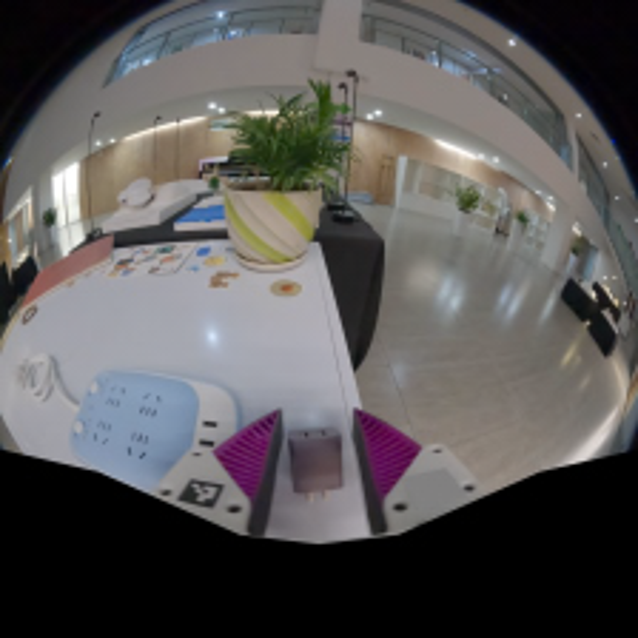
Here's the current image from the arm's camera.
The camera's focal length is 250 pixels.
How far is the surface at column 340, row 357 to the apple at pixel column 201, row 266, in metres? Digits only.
no apple in this image

distance from camera to the long white table at pixel column 143, row 343, in metres? Digits only.
0.267

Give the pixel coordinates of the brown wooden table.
brown wooden table not found

Judging from the image, how far is the surface at column 283, row 380 from the surface at column 320, row 368, in metres? Digits only.
0.045

Find a leafy potted plant and give the pixel.
column 280, row 178

What distance is the surface at column 360, row 383 from the camera at, in metres? Digits only.
1.277

Distance of the white power strip at pixel column 129, row 420 relative to the surface at column 422, row 229, in metres? Digits only.
4.730

